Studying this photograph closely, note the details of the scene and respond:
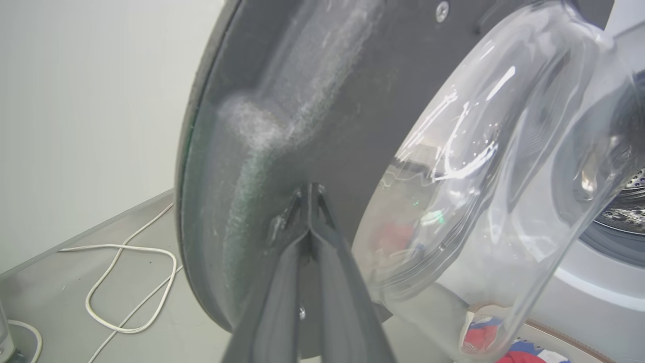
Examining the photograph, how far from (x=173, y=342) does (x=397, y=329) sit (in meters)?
0.50

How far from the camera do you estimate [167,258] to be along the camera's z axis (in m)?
0.70

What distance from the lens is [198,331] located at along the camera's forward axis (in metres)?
0.55

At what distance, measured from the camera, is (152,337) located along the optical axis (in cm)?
53.1

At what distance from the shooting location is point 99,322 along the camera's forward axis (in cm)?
54.2

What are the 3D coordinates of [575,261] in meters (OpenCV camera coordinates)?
(0.469, 0.159, 0.428)

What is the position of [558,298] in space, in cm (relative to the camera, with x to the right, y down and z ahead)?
(47.0, 24.4, 45.9)

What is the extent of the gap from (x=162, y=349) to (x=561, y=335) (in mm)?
804

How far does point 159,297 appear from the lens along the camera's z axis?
0.60 meters

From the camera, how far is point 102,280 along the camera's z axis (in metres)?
0.62

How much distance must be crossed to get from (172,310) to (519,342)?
2.489 feet

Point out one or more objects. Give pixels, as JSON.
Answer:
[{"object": "door", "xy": [322, 101]}, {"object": "white cable", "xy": [126, 249]}]

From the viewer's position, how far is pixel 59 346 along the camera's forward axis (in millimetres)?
493

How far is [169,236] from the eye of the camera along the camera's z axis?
0.76 m
